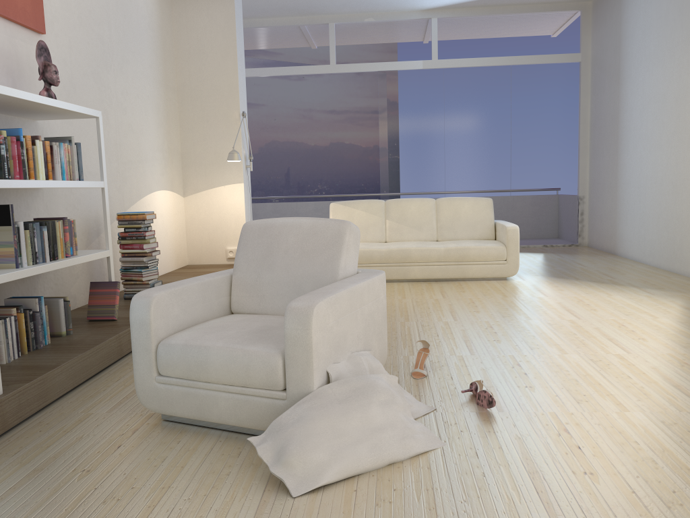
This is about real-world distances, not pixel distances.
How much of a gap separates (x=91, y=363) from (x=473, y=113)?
7215 mm

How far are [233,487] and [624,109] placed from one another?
730 centimetres

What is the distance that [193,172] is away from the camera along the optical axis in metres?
6.85

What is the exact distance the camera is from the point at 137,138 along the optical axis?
564 cm

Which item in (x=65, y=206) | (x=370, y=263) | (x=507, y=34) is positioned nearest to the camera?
(x=65, y=206)

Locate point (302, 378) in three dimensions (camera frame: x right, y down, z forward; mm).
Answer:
(-162, 458, 2299)

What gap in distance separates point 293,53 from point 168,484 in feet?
45.8

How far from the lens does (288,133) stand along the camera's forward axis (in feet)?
47.1

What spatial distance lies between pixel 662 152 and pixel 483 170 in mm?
2938

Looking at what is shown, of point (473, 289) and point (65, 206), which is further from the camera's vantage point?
point (473, 289)

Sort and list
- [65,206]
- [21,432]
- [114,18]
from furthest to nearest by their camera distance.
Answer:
[114,18] → [65,206] → [21,432]

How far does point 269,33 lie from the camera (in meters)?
9.60

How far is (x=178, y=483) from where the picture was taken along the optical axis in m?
2.08

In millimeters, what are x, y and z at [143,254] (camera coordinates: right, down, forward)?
(-1612, -35, 4774)

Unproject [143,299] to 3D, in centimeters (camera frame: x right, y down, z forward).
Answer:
(-88, 18, 261)

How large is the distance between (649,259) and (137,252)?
5.64 meters

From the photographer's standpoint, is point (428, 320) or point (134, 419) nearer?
point (134, 419)

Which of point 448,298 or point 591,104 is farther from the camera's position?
point 591,104

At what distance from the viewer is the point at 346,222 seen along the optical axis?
2923mm

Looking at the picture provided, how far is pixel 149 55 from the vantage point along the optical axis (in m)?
5.98

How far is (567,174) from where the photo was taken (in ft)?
29.7

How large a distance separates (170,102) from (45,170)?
130 inches

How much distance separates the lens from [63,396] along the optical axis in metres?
3.02
